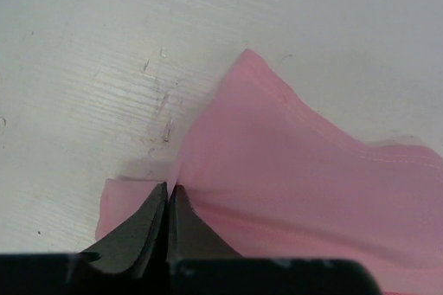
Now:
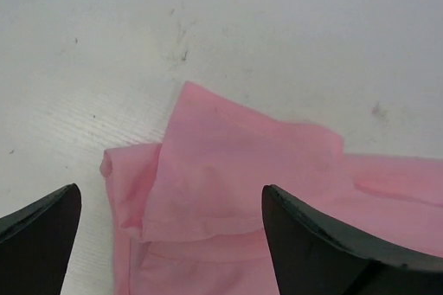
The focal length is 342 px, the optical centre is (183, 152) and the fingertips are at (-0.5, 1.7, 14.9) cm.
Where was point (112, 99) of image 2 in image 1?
[63, 206]
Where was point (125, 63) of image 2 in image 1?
[79, 152]
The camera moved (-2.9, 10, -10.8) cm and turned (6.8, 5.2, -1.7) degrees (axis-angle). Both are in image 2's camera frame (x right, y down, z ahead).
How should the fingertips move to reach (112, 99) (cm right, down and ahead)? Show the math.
Match in image 1: (63, 206)
Lens distortion: small
Corrected for the turn = (63, 206) rotated by (-6.8, -5.2, 1.7) degrees = (21, 247)
Parallax in y = 247 - 99 = 148 px
Pixels from centre = 247 - 152 = 95 px
Depth = (focal length * move down - pixels from centre * move ahead) / parallax = (342 * 10 - 95 * (-10.8)) / 148 = (3420 - (-1026)) / 148 = 4446 / 148 = 30.0 cm
Right of the camera = (x - centre x) * depth / focal length = (112 - 183) * 30.0 / 342 = -6.2 cm
Down from the camera = (y - centre y) * depth / focal length = (99 - 152) * 30.0 / 342 = -4.6 cm
From the fingertips = (right, down, depth) - fingertips = (-6.2, -4.6, 30.0) - (-0.5, 1.7, 14.9) = (-5.7, -6.3, 15.1) cm
If I closed now, would that point be between the fingertips? no
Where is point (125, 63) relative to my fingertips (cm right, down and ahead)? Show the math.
Match in image 1: (79, 152)
Lens distortion: small
Corrected for the turn = (79, 152) rotated by (-6.8, -5.2, 1.7) degrees = (43, 190)
Parallax in y = 190 - 63 = 127 px
Pixels from centre = 190 - 152 = 38 px
Depth = (focal length * move down - pixels from centre * move ahead) / parallax = (342 * 10 - 38 * (-10.8)) / 127 = (3420 - (-410.4)) / 127 = 3830.4 / 127 = 30.2 cm
Right of the camera = (x - centre x) * depth / focal length = (125 - 183) * 30.2 / 342 = -5.1 cm
Down from the camera = (y - centre y) * depth / focal length = (63 - 152) * 30.2 / 342 = -7.9 cm
From the fingertips = (right, down, depth) - fingertips = (-5.1, -7.9, 30.2) - (-0.5, 1.7, 14.9) = (-4.6, -9.6, 15.3) cm
If I closed now, would that point be between the fingertips? no
